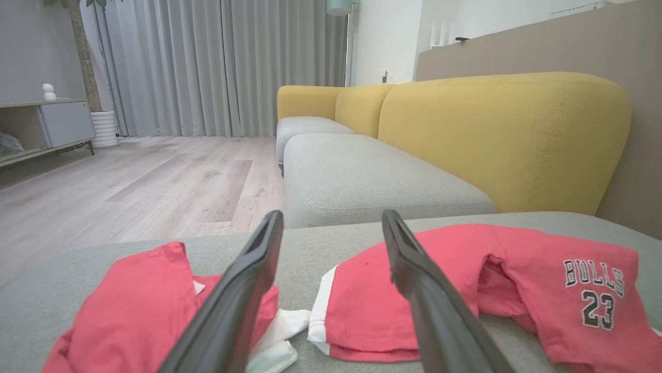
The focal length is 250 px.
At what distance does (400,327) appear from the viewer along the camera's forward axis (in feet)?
0.720

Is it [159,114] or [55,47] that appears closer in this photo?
[55,47]

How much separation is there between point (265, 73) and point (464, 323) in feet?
12.016

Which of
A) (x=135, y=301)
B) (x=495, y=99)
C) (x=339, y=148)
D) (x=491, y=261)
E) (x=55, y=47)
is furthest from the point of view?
(x=55, y=47)

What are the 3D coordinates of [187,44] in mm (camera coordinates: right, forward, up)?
(-1707, 2926, 1820)

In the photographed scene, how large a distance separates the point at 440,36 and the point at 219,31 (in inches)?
102.67

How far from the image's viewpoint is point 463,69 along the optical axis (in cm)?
130.6

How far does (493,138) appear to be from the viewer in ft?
2.456

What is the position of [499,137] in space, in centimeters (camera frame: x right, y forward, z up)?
(49.4, 73.1, 17.8)

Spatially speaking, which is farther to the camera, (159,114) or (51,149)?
(159,114)

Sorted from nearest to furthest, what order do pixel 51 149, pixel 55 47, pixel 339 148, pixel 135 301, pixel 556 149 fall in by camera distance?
pixel 135 301 < pixel 556 149 < pixel 339 148 < pixel 51 149 < pixel 55 47

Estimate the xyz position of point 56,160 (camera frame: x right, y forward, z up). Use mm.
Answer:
(-2357, 2052, 324)

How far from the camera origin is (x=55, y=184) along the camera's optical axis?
60.53 inches

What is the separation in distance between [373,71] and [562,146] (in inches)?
85.00

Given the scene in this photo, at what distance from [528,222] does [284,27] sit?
3.518m

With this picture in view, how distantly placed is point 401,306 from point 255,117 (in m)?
3.529

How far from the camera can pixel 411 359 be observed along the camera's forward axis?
201mm

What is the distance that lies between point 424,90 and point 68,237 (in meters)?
1.669

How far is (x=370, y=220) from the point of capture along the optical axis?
603mm

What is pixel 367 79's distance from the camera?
2.627 metres

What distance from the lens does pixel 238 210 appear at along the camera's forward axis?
1.305 meters

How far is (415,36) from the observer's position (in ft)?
5.564

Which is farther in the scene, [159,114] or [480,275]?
[159,114]
